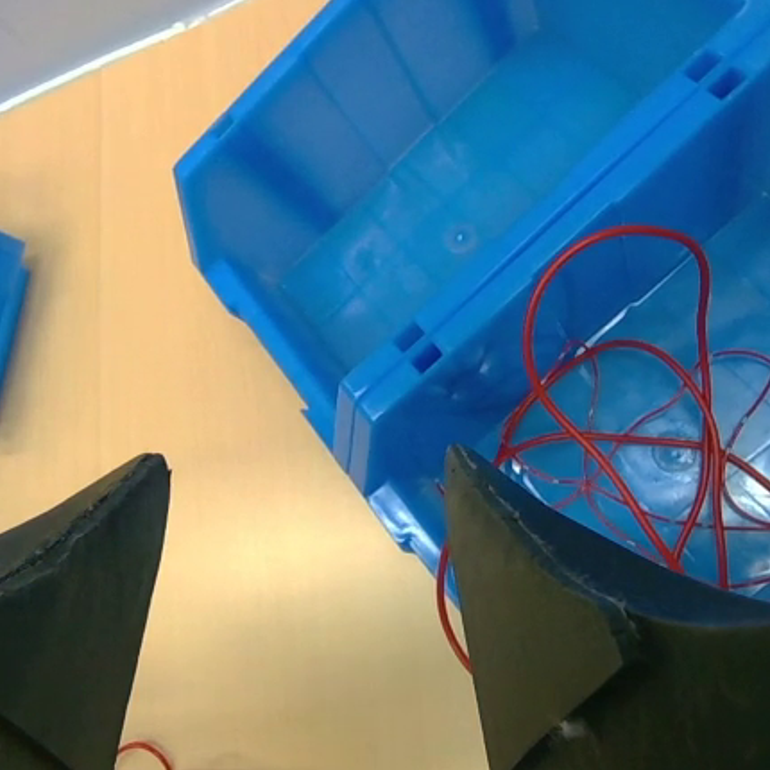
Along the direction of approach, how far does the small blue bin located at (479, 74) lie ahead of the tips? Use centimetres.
29.7 centimetres
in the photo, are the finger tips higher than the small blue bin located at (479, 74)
No
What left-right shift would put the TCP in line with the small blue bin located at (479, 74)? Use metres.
Right: 0.090 metres
